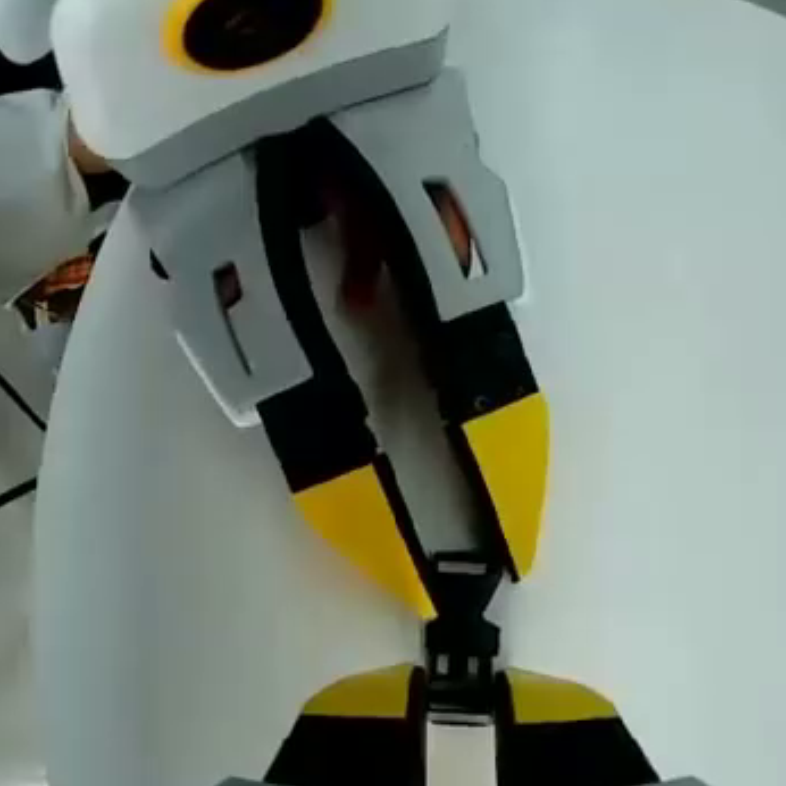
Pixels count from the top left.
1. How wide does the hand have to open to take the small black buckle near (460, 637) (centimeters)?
2.1 centimeters
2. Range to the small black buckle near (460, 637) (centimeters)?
13.0 centimeters
